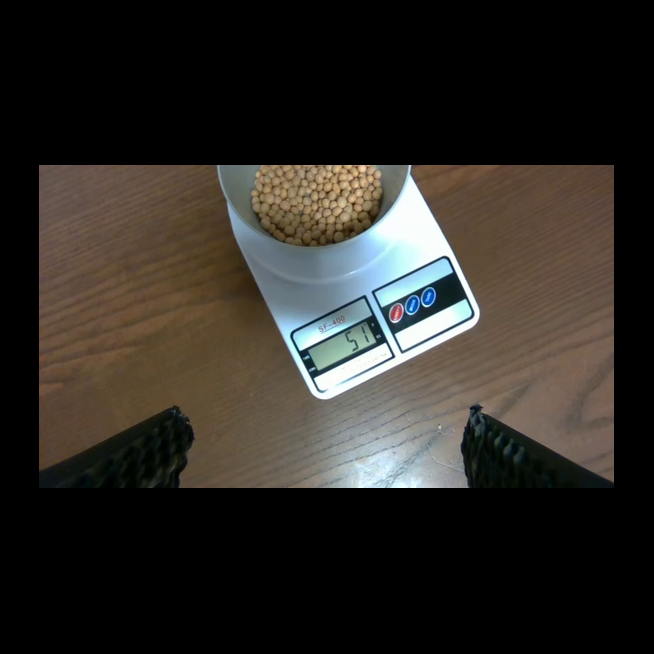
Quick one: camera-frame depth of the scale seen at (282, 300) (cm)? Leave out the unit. 23.0
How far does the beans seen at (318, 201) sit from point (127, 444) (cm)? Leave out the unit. 18.7
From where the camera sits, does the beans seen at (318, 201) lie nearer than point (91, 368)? Yes
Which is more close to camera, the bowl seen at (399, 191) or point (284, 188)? bowl seen at (399, 191)
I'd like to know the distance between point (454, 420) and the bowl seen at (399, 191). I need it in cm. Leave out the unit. 18.3
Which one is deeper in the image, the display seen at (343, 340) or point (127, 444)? display seen at (343, 340)
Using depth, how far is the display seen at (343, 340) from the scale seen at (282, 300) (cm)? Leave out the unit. 5.8
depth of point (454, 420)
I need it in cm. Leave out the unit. 24.1
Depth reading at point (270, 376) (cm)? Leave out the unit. 24.9
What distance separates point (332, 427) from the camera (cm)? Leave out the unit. 24.4
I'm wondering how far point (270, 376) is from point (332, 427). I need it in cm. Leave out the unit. 6.8
